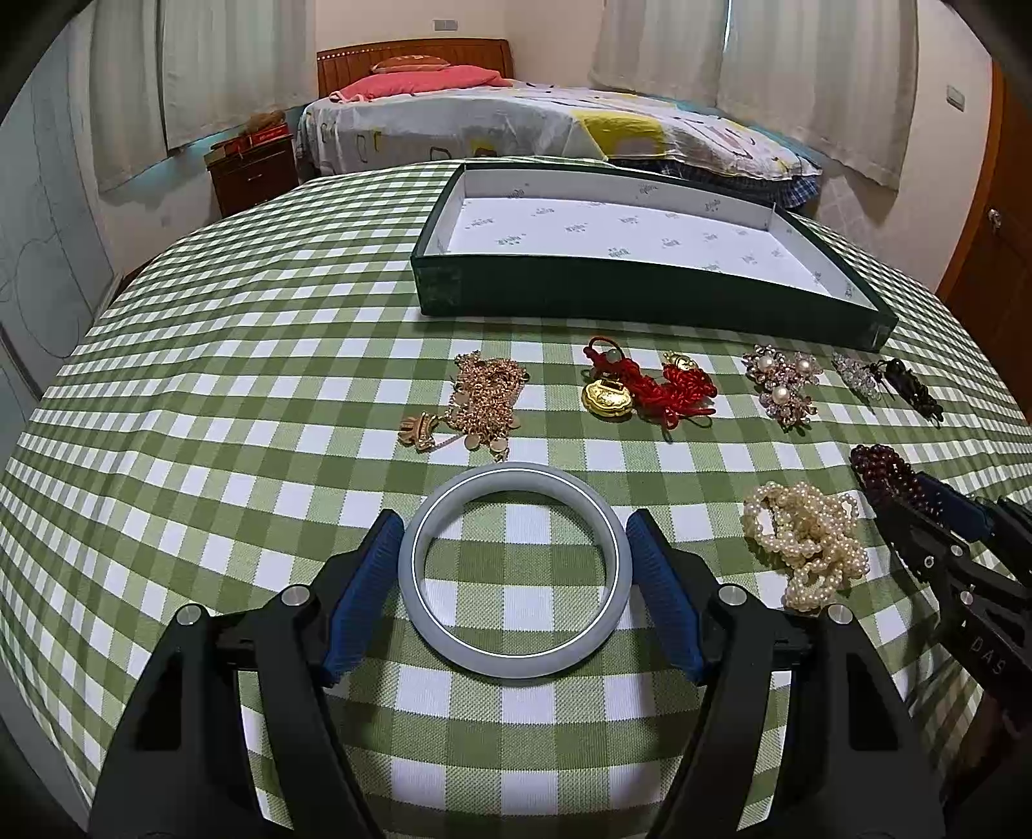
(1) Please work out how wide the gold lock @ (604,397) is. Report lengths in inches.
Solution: 0.8 inches
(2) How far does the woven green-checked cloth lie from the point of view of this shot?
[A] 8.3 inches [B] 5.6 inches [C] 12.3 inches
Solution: [B]
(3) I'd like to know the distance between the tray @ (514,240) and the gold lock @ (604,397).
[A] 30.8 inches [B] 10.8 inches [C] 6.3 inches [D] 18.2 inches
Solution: [C]
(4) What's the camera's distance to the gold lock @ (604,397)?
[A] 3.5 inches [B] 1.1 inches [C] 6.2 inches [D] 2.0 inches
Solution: [C]
